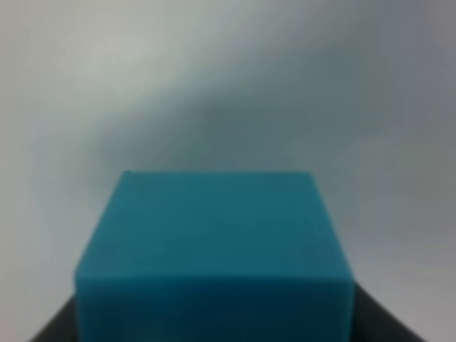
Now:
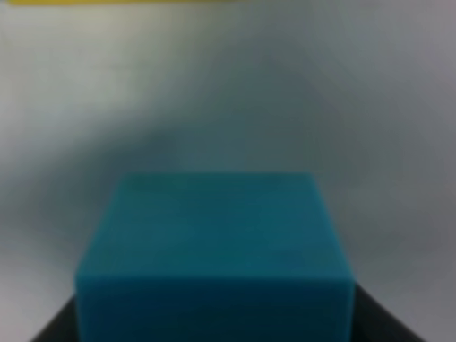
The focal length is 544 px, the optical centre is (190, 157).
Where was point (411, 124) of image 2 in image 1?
out of view
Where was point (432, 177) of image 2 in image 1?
out of view
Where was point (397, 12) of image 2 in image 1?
out of view
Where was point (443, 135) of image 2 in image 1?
out of view
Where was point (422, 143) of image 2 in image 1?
out of view
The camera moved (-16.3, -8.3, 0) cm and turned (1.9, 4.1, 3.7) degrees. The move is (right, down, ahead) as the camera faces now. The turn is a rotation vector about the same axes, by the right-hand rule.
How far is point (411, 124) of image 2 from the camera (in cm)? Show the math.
In image 1: out of view, so can't triangulate
Depth by eye ≈ 15.1 cm
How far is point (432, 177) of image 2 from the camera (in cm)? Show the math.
In image 1: out of view, so can't triangulate
Depth by eye ≈ 15.5 cm
